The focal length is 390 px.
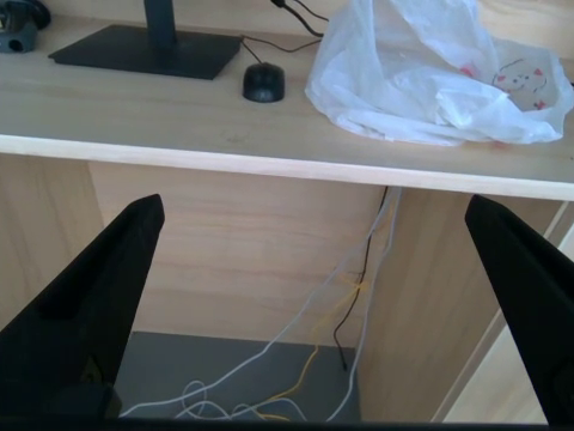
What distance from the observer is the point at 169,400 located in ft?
3.40

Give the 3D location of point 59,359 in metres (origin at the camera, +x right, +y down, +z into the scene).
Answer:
(-0.041, 0.026, 0.068)

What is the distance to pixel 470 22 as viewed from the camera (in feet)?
1.58

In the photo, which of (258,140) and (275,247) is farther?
(275,247)

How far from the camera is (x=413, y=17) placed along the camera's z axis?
19.77 inches

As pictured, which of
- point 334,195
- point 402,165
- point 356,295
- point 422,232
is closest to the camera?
point 402,165

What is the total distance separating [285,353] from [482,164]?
3.005ft

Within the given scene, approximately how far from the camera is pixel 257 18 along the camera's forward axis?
67.0 centimetres

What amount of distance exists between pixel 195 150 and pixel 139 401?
935 millimetres

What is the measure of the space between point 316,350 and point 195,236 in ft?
1.64

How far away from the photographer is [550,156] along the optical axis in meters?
0.38

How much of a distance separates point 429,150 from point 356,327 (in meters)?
0.82

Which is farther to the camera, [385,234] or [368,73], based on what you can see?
[385,234]

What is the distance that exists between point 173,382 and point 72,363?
1.13m

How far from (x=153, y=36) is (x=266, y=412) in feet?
3.04

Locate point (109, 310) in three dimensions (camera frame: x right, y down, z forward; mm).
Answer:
(-41, 22, 88)

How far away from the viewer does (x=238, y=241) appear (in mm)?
965

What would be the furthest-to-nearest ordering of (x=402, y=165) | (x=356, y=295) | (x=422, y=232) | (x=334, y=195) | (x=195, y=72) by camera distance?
1. (x=356, y=295)
2. (x=334, y=195)
3. (x=422, y=232)
4. (x=195, y=72)
5. (x=402, y=165)

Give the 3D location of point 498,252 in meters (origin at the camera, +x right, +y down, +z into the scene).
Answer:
(0.062, 0.011, 0.112)

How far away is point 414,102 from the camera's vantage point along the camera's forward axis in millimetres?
353

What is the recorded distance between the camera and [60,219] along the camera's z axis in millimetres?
766

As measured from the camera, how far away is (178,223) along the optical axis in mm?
942

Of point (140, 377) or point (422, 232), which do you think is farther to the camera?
point (140, 377)
